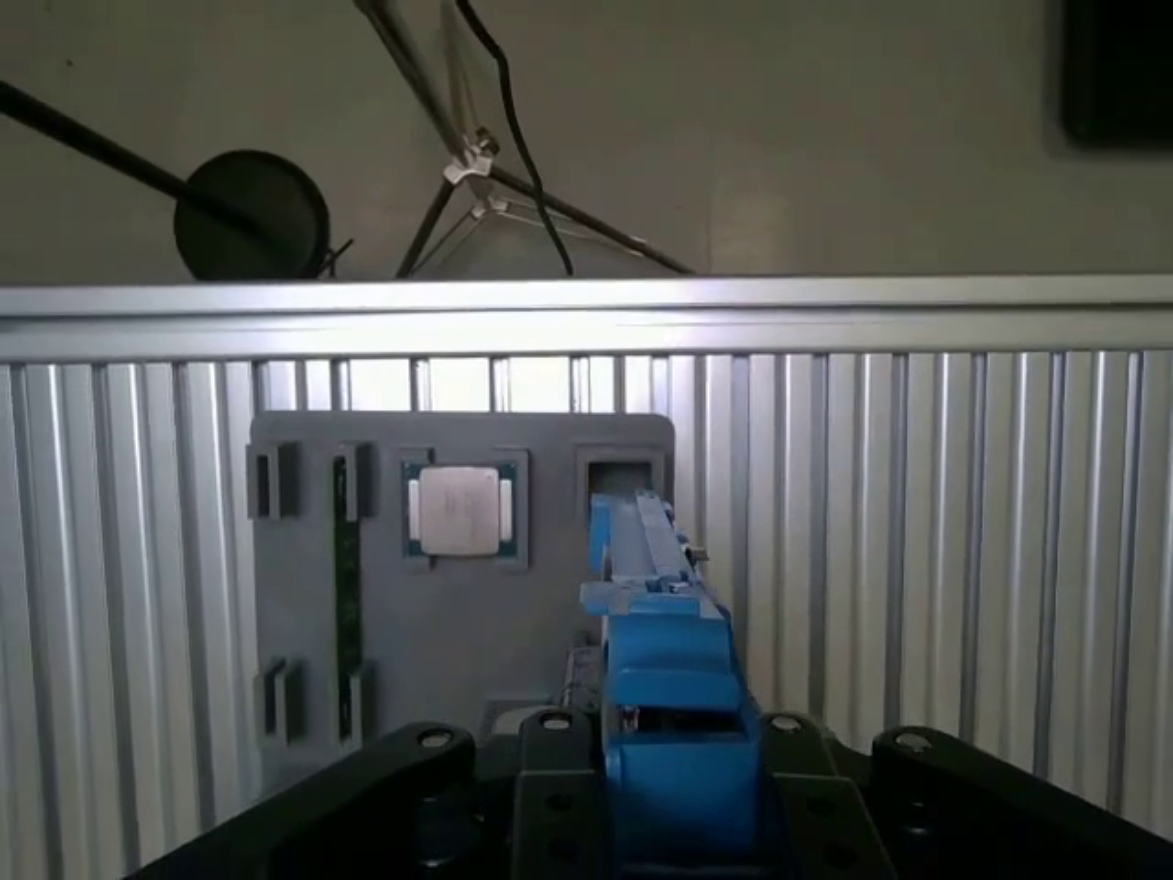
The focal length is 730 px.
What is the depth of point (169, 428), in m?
0.355
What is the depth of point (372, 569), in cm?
35.2
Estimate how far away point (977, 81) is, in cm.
115.8
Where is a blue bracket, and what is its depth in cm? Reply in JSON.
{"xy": [682, 741], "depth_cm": 10.4}
